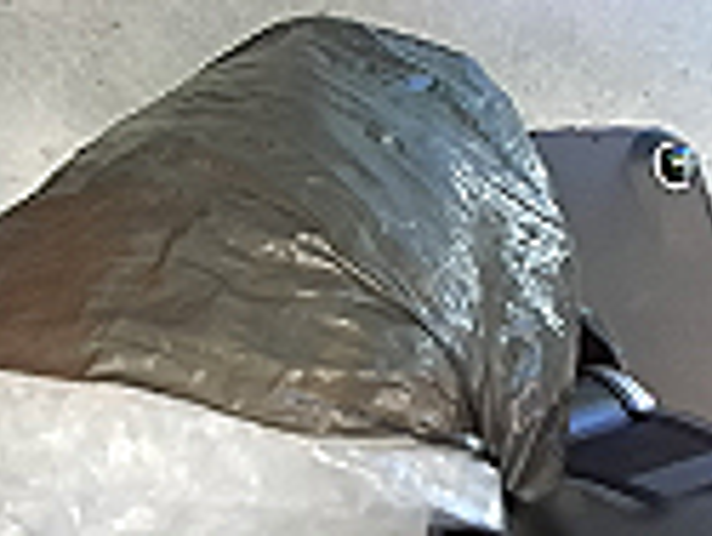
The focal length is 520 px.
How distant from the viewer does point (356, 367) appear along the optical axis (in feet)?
0.402

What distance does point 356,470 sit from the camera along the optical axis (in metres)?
0.114

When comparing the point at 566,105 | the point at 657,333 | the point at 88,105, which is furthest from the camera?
the point at 566,105

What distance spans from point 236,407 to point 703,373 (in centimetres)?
57.0

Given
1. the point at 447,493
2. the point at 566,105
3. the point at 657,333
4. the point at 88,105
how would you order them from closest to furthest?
the point at 447,493
the point at 657,333
the point at 88,105
the point at 566,105

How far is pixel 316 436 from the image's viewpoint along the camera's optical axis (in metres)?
0.117

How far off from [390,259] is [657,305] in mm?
496

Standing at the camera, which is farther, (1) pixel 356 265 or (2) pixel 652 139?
(2) pixel 652 139

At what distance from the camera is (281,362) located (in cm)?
12.4

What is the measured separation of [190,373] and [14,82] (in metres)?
0.722

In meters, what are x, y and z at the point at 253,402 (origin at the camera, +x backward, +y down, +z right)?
(-0.121, 0.031, -0.024)

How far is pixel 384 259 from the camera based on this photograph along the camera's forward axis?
0.450 feet

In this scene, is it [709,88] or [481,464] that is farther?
[709,88]

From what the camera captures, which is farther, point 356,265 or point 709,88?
point 709,88

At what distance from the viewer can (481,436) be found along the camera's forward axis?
0.128 m

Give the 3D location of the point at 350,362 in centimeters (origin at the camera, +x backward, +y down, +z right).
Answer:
(-12.3, 2.2, -0.1)

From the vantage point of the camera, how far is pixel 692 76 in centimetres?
102.8

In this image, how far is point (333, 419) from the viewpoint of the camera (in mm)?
118

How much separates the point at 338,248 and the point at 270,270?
0.019 meters

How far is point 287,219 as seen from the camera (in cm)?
14.3

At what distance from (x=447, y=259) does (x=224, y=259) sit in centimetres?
6.1

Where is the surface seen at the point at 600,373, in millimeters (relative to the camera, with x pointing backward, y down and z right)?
(-303, 63, 146)

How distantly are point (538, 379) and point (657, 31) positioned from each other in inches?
44.97
